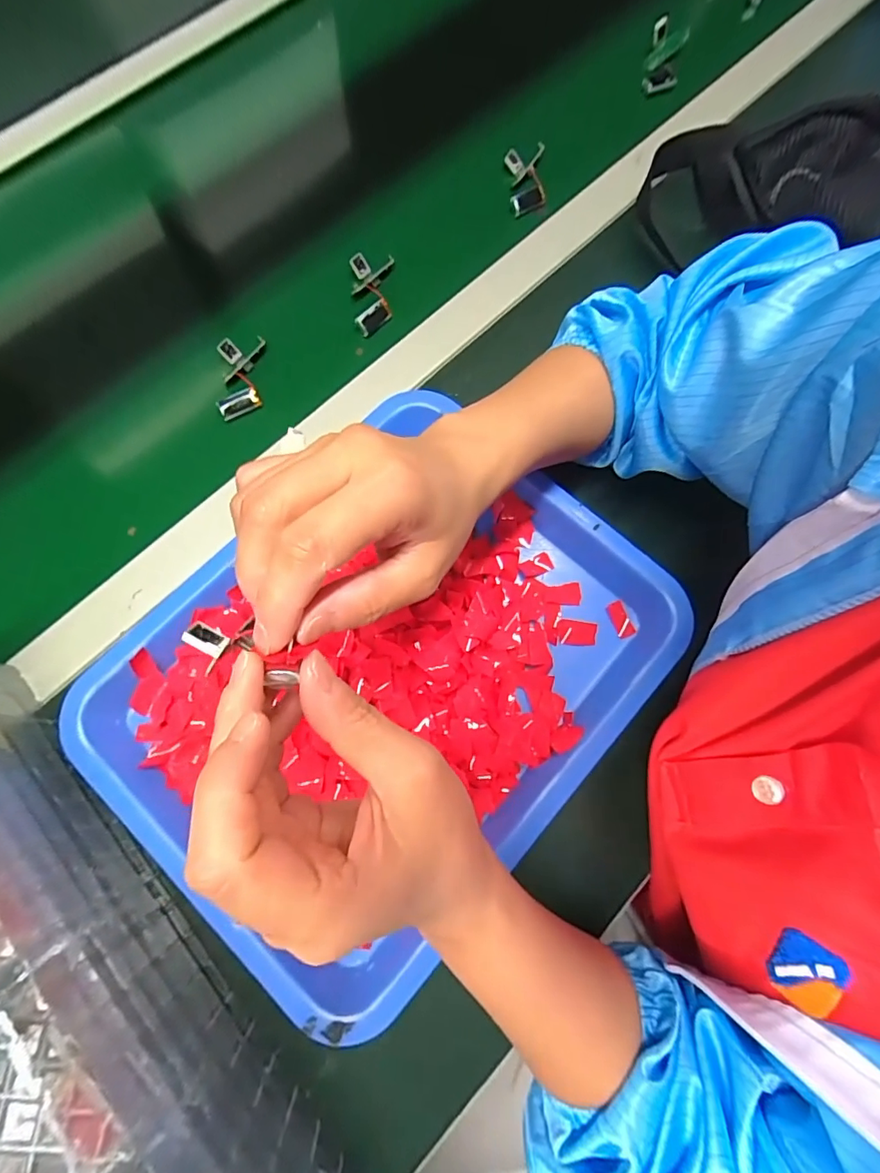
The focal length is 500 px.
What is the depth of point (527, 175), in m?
0.440
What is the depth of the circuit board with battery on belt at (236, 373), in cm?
39.6
